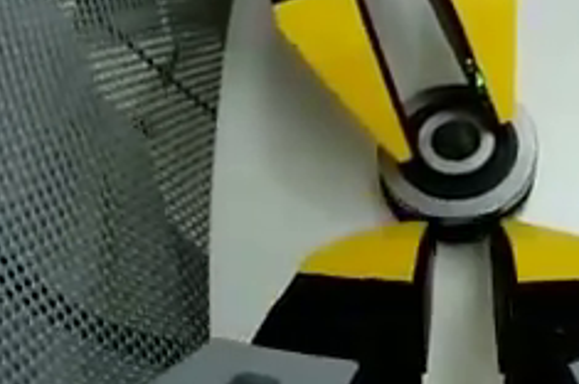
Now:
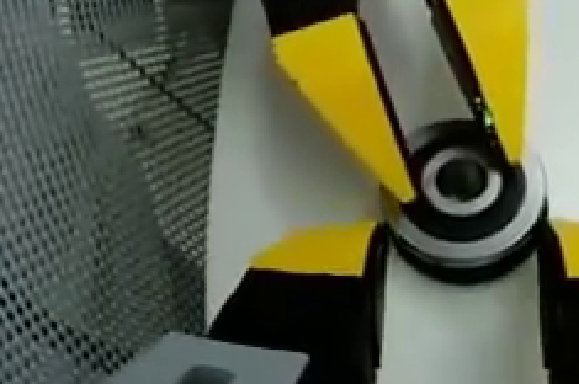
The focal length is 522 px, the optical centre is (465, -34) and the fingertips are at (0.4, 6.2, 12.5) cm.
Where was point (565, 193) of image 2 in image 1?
[552, 160]
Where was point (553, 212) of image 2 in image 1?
[539, 178]
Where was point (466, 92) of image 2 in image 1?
[459, 55]
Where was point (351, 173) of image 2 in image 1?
[349, 136]
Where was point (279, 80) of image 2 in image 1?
[279, 44]
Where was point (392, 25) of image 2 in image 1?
out of view
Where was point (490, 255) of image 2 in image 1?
[485, 212]
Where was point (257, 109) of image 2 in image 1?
[258, 79]
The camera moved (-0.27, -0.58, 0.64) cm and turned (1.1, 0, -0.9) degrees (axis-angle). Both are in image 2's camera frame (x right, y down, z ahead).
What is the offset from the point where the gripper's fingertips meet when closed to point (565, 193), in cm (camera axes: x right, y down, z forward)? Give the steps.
In image 1: (552, 160)
Lens distortion: too large to triangulate
Depth: about 13.6 cm
Right of the camera: about 2.8 cm
Down from the camera: about 6.4 cm
Offset = (right, down, depth) - fingertips = (2.8, 6.4, 13.6) - (0.4, 6.2, 12.5) = (2.4, 0.2, 1.1) cm
Between the fingers? maybe
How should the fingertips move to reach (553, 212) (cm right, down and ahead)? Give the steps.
In image 1: (539, 178)
Lens distortion: too large to triangulate
Depth: about 13.2 cm
Right of the camera: about 2.4 cm
Down from the camera: about 6.8 cm
Offset = (right, down, depth) - fingertips = (2.4, 6.8, 13.2) - (0.4, 6.2, 12.5) = (2.0, 0.6, 0.7) cm
Between the fingers? maybe
